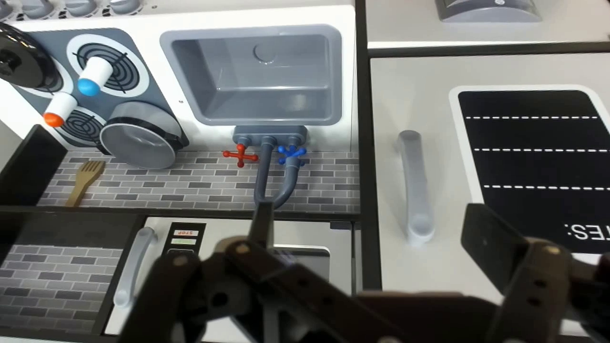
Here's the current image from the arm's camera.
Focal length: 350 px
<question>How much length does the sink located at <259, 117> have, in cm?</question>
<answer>Approximately 25.7 cm.</answer>
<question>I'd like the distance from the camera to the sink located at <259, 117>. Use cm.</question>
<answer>Approximately 59.8 cm.</answer>
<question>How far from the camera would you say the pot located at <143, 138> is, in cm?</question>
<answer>Approximately 60.2 cm.</answer>
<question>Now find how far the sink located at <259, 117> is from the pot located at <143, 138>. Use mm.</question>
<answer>Approximately 204 mm.</answer>
